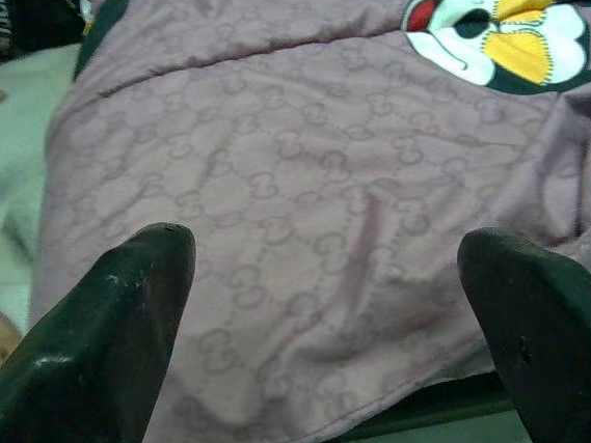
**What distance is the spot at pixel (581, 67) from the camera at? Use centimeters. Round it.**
approx. 21 centimeters

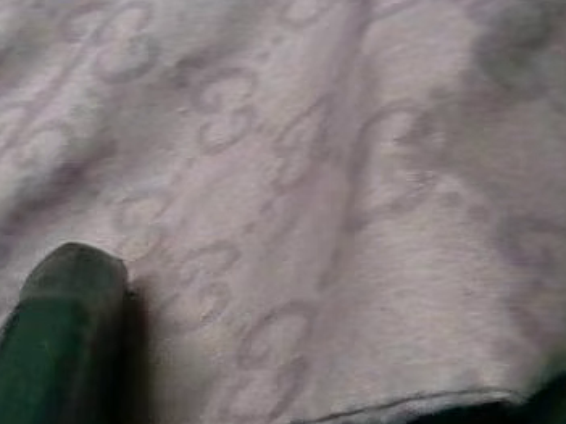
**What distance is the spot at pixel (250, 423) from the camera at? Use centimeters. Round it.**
approx. 7 centimeters

